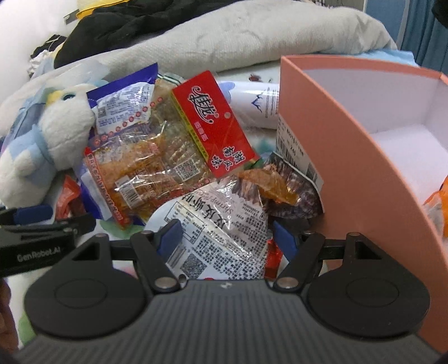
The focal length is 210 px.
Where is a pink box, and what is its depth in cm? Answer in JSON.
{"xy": [369, 124], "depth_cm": 24.5}
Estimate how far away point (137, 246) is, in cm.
7.8
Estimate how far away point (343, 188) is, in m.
0.11
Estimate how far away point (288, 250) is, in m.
0.10
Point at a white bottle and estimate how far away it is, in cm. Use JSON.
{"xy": [254, 101], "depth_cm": 23.4}
